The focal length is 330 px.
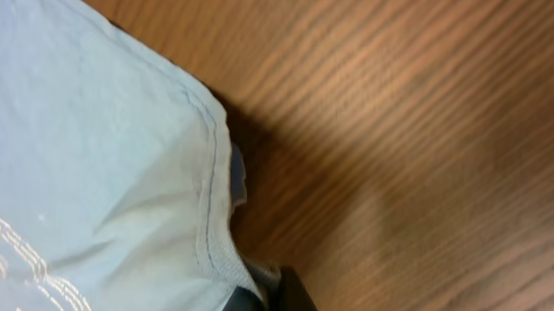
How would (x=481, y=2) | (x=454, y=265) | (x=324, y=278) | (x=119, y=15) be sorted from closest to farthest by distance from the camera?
1. (x=481, y=2)
2. (x=454, y=265)
3. (x=324, y=278)
4. (x=119, y=15)

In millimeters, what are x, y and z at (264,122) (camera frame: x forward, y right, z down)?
(204, -8, -20)

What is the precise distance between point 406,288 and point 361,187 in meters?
0.06

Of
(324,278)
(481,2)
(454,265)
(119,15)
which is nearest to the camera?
(481,2)

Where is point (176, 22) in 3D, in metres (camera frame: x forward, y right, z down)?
(0.218, -0.067, -0.088)

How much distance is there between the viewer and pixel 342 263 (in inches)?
7.79

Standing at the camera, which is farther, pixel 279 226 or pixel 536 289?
pixel 279 226

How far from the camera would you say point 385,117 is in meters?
0.18

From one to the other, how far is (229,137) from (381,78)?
0.317ft

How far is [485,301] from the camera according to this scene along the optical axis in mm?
171

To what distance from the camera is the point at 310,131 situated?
0.19 metres

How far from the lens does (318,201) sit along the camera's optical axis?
198mm

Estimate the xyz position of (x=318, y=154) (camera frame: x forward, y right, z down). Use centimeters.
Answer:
(19.4, 2.4, 0.0)

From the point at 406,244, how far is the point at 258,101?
0.12m

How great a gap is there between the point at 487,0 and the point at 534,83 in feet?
0.14

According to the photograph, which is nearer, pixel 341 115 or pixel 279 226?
pixel 341 115

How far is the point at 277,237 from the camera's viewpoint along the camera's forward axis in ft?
0.70

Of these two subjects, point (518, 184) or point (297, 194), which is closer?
point (518, 184)

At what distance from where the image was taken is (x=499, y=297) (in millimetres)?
168

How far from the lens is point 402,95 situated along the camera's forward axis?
17.2 centimetres

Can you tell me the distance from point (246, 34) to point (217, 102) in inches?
1.79

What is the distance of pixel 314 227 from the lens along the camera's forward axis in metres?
0.20

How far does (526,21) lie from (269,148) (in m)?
0.14
